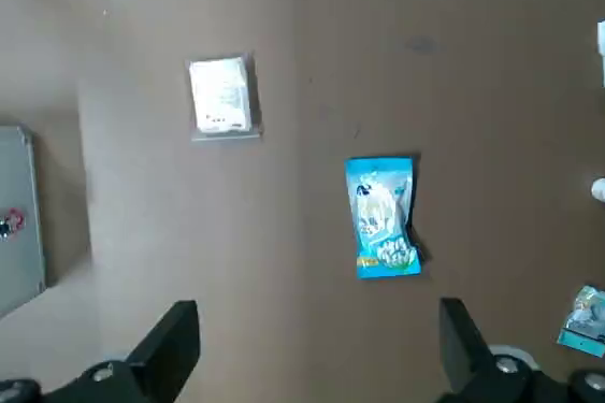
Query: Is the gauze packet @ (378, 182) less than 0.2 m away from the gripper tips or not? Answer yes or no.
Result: No
